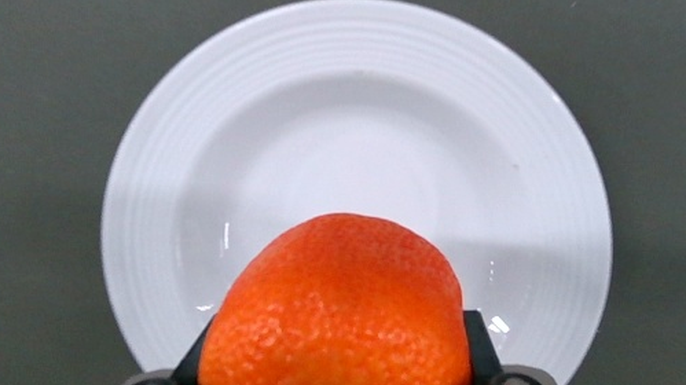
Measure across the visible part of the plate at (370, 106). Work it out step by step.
Physical size ≈ 21.3 cm
Edge pixels: (109, 178), (605, 197)
Size in the image = √((605 − 109)² + (197 − 178)²) = 496 px
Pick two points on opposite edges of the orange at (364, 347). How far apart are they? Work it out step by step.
Physical size ≈ 5.8 cm
Edge pixels: (204, 347), (466, 347)
Size in the image = 466 − 204 = 262 px
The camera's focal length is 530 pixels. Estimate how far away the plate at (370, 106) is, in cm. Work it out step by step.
Distance = focal length × physical size / size in the image = 530 × 21.3 / 496 = 22.8 cm
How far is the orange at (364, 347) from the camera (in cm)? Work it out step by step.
Distance = focal length × physical size / size in the image = 530 × 5.8 / 262 = 11.7 cm
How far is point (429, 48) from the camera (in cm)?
22.1
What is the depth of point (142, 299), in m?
0.239
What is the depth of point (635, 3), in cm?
24.3
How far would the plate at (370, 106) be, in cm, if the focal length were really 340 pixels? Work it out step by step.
Distance = focal length × physical size / size in the image = 340 × 21.3 / 496 = 14.6 cm
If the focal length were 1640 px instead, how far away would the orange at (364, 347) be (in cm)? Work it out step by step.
Distance = focal length × physical size / size in the image = 1640 × 5.8 / 262 = 36.3 cm
